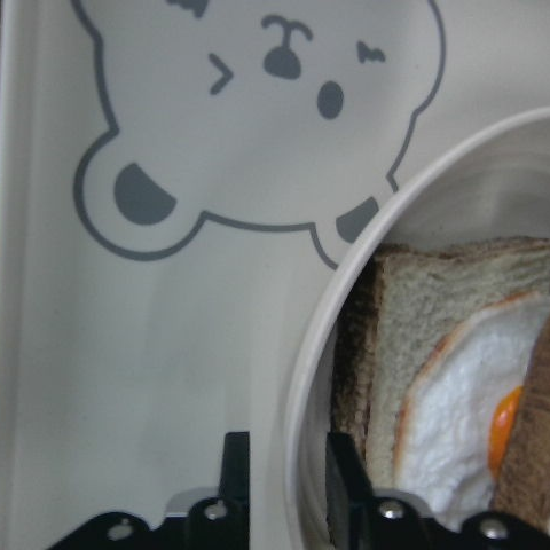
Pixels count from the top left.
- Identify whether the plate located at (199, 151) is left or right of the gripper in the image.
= left
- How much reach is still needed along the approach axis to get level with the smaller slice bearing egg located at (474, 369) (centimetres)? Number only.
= 1.0
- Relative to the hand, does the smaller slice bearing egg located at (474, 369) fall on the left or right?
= right
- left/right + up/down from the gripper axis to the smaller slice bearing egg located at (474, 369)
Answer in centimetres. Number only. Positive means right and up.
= (5.9, 2.8)
